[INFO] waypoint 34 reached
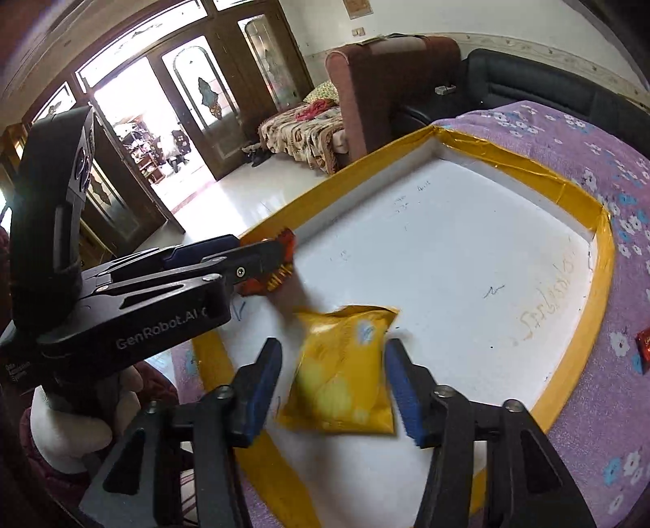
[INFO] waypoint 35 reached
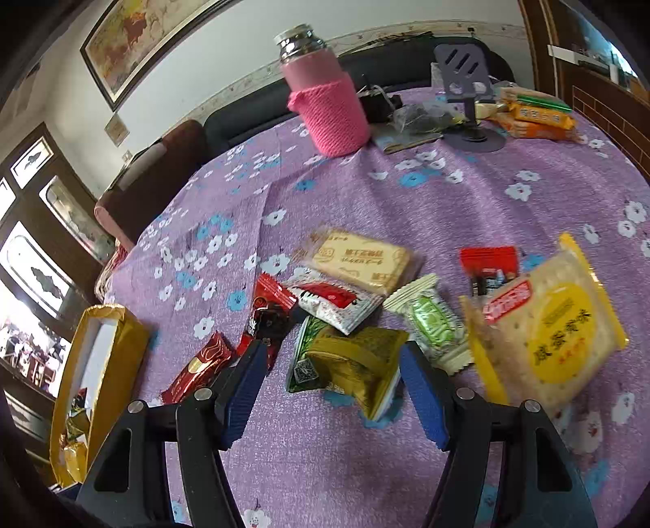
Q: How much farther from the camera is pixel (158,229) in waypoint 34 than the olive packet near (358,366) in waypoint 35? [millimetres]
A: 2318mm.
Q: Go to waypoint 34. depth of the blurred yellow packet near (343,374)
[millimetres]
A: 121mm.
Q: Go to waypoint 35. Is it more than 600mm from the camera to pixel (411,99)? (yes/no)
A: No.
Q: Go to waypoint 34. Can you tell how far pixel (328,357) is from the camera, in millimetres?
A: 129mm.
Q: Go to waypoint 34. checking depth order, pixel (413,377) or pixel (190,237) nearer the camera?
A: Pixel (413,377).
